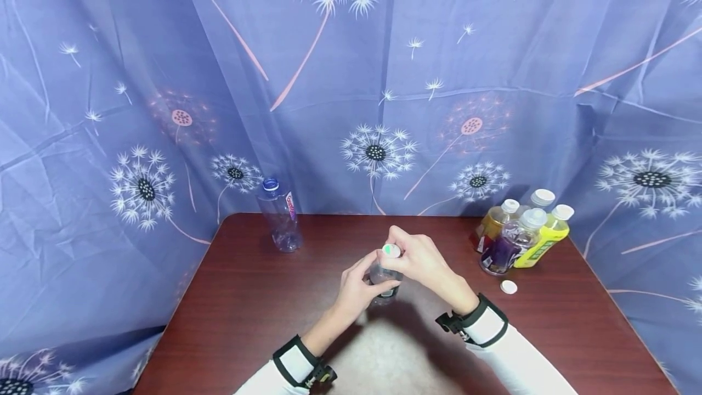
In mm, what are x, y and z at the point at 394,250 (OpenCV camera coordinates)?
(79, 102, 448)

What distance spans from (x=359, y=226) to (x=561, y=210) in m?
0.484

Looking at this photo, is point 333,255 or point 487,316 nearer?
point 487,316

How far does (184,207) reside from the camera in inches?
24.74

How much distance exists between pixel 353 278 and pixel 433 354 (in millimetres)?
252

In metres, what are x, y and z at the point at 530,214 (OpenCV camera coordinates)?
(0.354, 0.038, 0.506)

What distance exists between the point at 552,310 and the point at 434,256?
38.5 centimetres

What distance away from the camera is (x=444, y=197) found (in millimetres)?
702

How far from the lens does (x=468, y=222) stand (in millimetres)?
778

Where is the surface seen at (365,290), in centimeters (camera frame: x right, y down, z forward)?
(3.1, 18.2, 45.9)

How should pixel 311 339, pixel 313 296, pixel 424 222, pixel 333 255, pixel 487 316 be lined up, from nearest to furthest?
1. pixel 487 316
2. pixel 311 339
3. pixel 313 296
4. pixel 333 255
5. pixel 424 222

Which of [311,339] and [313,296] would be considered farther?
[313,296]

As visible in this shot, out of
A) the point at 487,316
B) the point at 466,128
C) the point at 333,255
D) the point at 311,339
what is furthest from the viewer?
the point at 333,255

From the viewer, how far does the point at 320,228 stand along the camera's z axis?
2.554ft

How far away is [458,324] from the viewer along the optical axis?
393 millimetres

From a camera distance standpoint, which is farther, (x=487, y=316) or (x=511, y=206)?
(x=511, y=206)

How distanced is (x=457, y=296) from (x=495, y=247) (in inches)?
10.47

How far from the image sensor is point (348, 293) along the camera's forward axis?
0.456 meters

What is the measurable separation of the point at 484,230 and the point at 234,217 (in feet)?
2.312

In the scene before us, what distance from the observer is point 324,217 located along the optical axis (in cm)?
82.2

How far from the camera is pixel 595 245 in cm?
63.6

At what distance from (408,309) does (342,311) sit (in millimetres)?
212

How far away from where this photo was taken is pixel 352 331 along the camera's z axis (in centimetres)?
55.8
